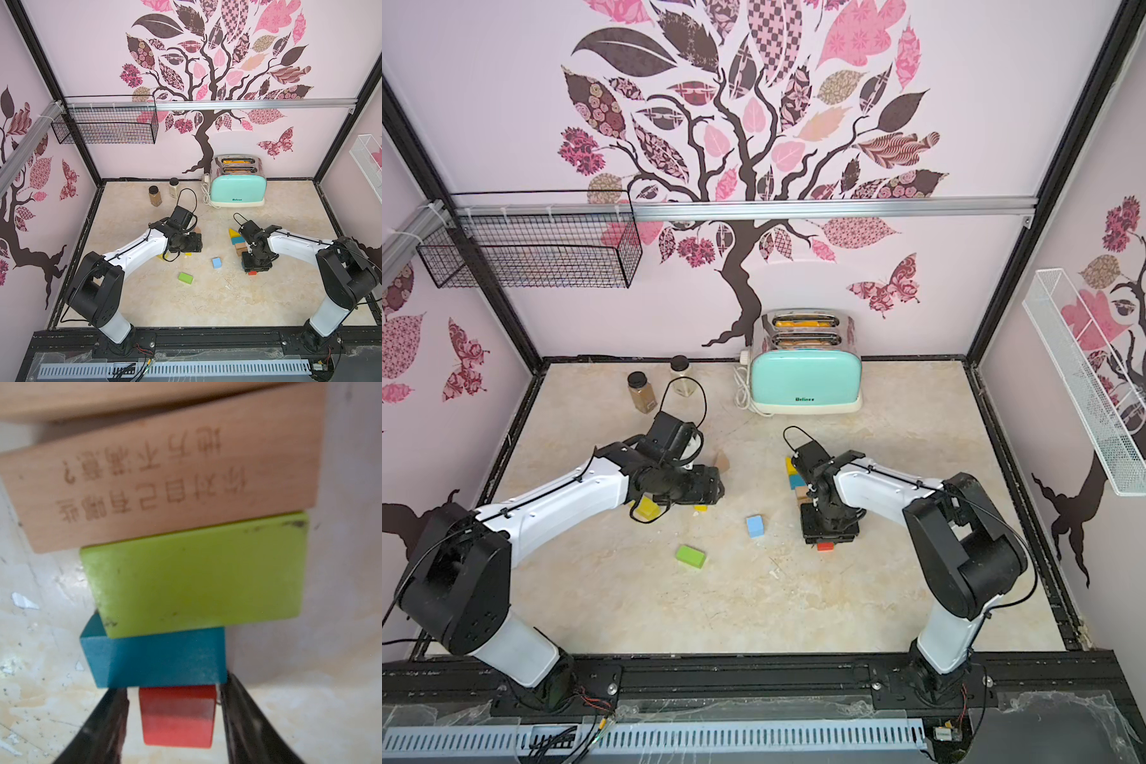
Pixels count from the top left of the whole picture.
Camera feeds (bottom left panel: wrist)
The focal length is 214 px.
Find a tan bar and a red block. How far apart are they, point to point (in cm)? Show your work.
Tan bar: at (157, 481), depth ≈ 5.2 cm
Red block: at (178, 716), depth ≈ 8.6 cm
Difference across the image ≈ 7.5 cm
Depth difference = 8.6 - 5.2 = 3.4 cm
Total distance = sqrt(difference across the image^2 + depth difference^2) = sqrt(7.5^2 + 3.4^2) = 8.2 cm
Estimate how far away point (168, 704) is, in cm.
8.3
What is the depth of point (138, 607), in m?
0.066
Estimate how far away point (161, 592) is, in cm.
6.4
